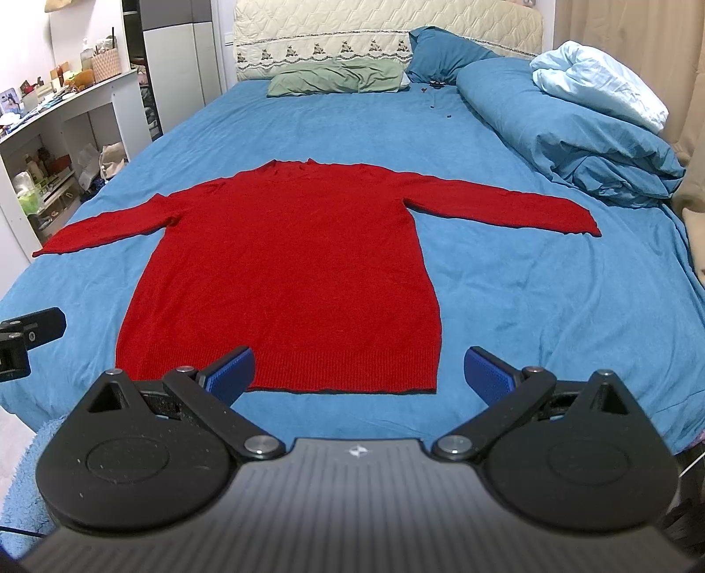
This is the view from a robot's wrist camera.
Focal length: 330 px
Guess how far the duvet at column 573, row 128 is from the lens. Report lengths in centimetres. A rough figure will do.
63 centimetres
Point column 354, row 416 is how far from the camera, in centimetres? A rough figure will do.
31 centimetres
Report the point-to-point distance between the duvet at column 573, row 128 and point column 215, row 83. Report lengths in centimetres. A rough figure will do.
192 centimetres
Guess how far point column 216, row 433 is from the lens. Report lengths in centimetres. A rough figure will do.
6 centimetres
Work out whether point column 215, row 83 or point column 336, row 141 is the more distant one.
Point column 215, row 83
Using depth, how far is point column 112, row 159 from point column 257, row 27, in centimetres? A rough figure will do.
113 centimetres
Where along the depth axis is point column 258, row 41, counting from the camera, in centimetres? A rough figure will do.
144 centimetres
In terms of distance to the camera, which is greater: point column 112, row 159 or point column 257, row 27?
Point column 257, row 27
